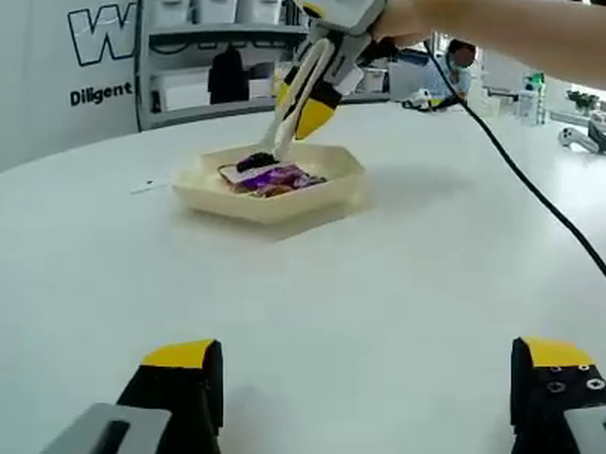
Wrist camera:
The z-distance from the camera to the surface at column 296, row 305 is 19.1 cm.
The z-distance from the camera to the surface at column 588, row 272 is 17.7 cm.
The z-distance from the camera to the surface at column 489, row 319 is 16.1 cm.
